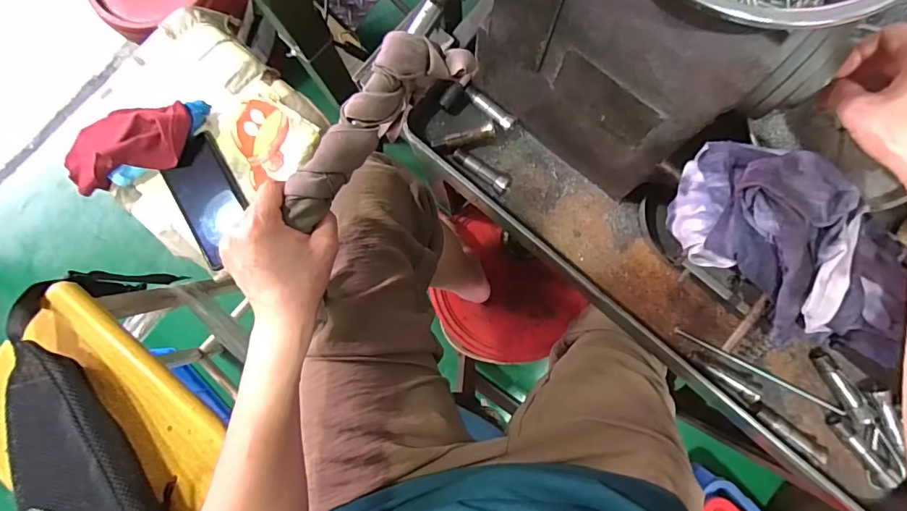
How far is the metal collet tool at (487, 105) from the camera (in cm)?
57.1
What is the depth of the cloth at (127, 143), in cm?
59.6
